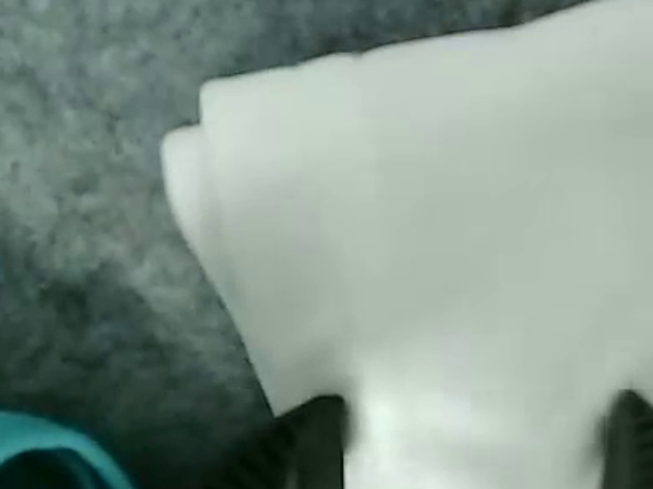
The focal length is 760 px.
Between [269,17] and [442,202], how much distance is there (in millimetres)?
32

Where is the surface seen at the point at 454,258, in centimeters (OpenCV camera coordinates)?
(1.8, 0.2, 10.6)

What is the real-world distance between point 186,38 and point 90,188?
24mm

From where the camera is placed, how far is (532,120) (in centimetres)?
10.0

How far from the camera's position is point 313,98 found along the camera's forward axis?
0.101m

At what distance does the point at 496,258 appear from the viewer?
0.105 metres

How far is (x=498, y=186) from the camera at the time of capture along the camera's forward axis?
0.102 metres

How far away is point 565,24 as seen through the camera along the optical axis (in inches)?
3.77

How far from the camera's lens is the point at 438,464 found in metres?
0.114

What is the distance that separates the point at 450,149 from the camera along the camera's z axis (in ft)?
0.334

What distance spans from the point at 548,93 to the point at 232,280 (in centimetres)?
5.1

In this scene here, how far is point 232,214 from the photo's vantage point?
0.107 m

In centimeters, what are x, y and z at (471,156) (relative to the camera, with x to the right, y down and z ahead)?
(1.9, -1.2, 10.2)

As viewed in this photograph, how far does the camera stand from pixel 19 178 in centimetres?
10.6

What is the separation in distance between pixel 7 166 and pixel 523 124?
2.69 inches

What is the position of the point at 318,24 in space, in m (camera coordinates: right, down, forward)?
(-0.001, -0.027, 0.097)

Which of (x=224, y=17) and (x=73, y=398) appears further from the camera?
(x=73, y=398)

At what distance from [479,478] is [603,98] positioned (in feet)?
0.190

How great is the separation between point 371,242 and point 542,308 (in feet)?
0.086
